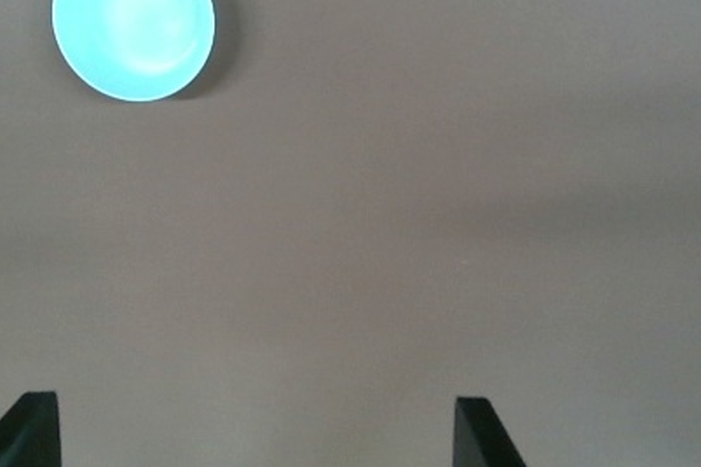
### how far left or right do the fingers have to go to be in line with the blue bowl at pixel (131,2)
12.4 centimeters left

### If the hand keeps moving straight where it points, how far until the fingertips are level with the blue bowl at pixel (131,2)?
approximately 38.8 centimeters

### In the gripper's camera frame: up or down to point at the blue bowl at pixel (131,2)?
up

